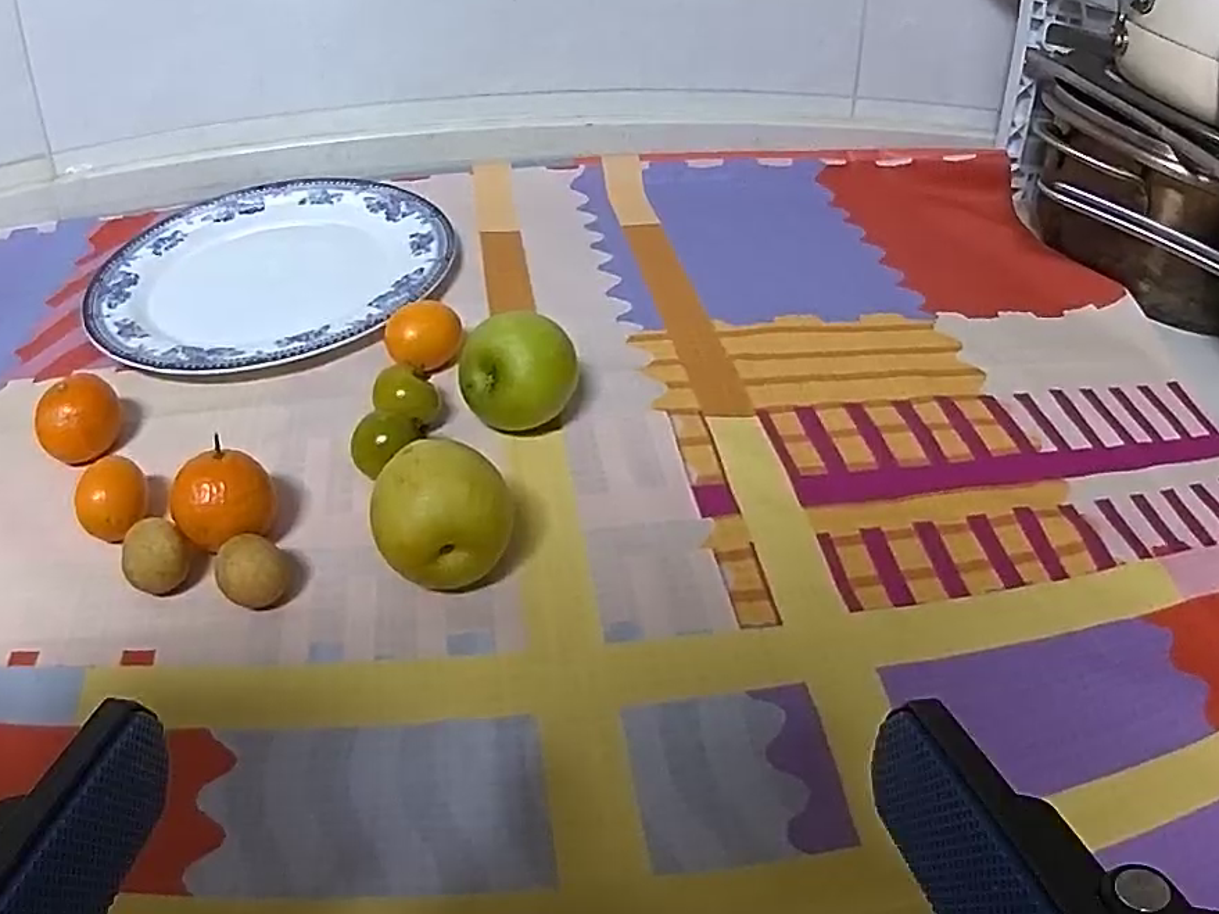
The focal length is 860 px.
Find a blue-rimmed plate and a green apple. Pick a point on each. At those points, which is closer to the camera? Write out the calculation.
Blue-rimmed plate: at (266, 275), depth: about 48.0 cm
Green apple: at (443, 513), depth: about 27.6 cm
Depths: 27.6 < 48.0
Closer to the camera: green apple
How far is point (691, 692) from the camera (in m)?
0.262
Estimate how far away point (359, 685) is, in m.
0.267
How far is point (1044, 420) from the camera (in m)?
0.363
